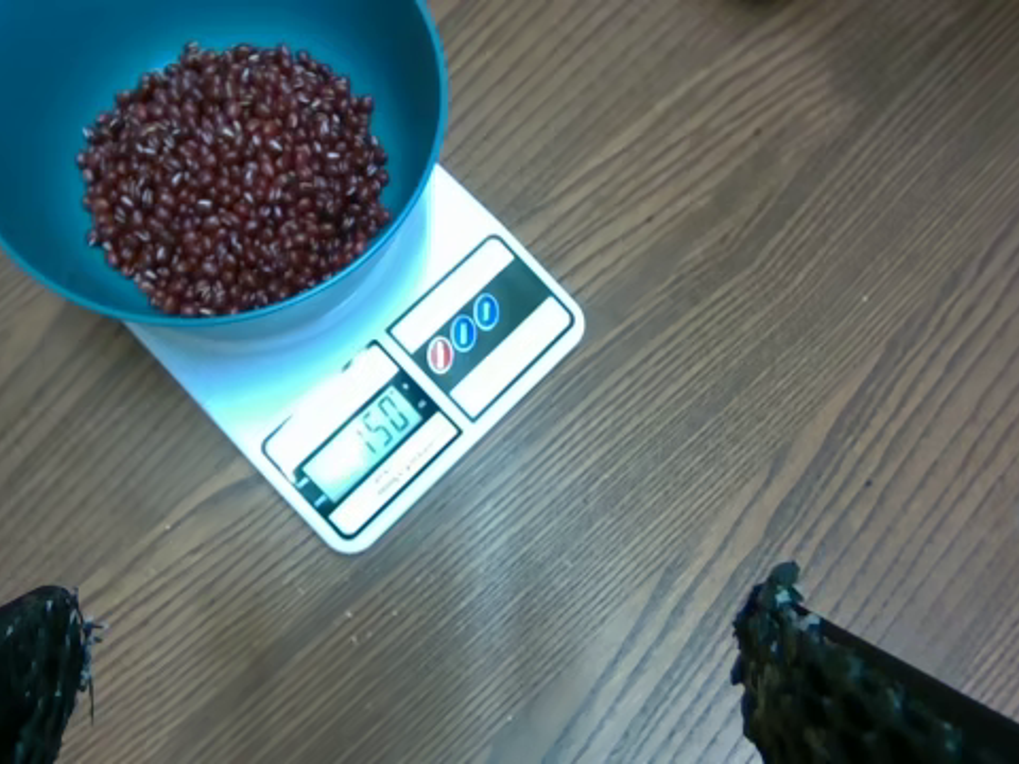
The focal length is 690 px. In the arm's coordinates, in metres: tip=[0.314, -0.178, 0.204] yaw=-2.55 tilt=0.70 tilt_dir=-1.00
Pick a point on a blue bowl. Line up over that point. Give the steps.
Blue bowl: pixel (58, 51)
Spot straight below the gripper: (406, 576)
Error right in the image ≈ -0.139 m
Error up in the image ≈ 0.197 m
Image right, in the arm's axes = (cos(yaw), sin(yaw)) = (cos(-2.55), sin(-2.55)) = (-0.830, -0.558)
Image up, in the arm's axes = (-sin(yaw), cos(yaw)) = (0.558, -0.830)
Move = error right × image right + error up × image up = -0.139 × (-0.830, -0.558) + 0.197 × (0.558, -0.830) = (0.225, -0.086) m
New position = tip + move = (0.314, -0.178) + (0.225, -0.086) = (0.539, -0.264) m
Distance to move = √(0.225² + (-0.086)²) = 0.241 m
Lined up before moving (within 0.02 m)? 0.241 ≥ 0.02, so no
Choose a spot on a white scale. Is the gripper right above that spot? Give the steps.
White scale: pixel (355, 402)
Spot straight below the gripper: (406, 576)
Error right in the image ≈ -0.024 m
Error up in the image ≈ 0.072 m
Image right, in the arm's axes = (cos(yaw), sin(yaw)) = (cos(-2.55), sin(-2.55)) = (-0.830, -0.558)
Image up, in the arm's axes = (-sin(yaw), cos(yaw)) = (0.558, -0.830)
Move = error right × image right + error up × image up = -0.024 × (-0.830, -0.558) + 0.072 × (0.558, -0.830) = (0.060, -0.046) m
New position = tip + move = (0.314, -0.178) + (0.060, -0.046) = (0.374, -0.224) m
Distance to move = √(0.060² + (-0.046)²) = 0.076 m
Lined up (within 0.02 m)? 0.076 ≥ 0.02, so no
